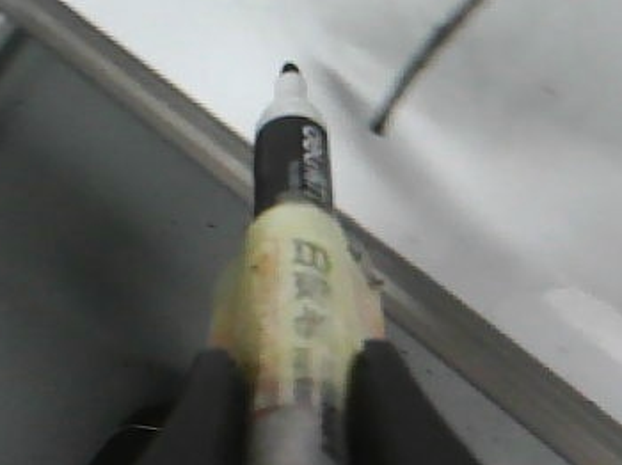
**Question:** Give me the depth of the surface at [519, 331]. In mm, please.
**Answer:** Its depth is about 214 mm.

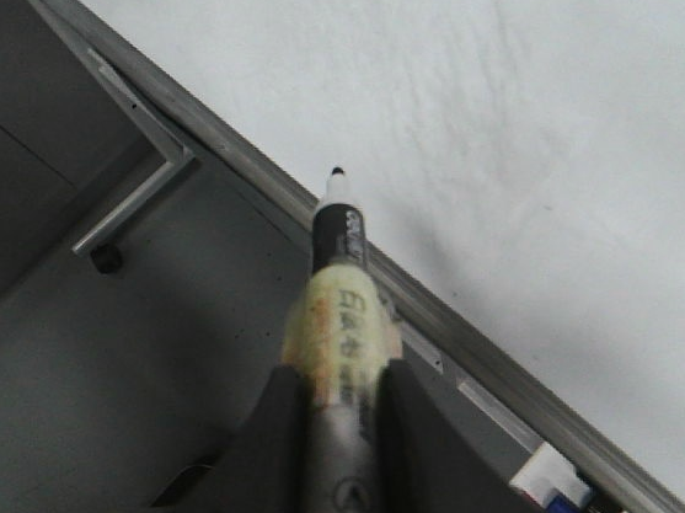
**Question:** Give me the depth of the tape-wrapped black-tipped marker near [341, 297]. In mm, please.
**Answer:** Its depth is about 131 mm.

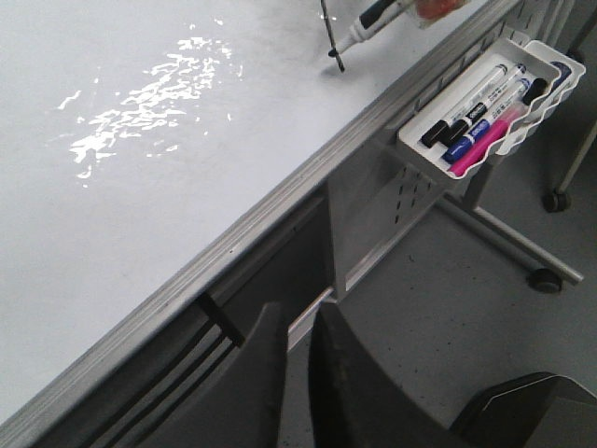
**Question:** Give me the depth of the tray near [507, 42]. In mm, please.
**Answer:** Its depth is about 541 mm.

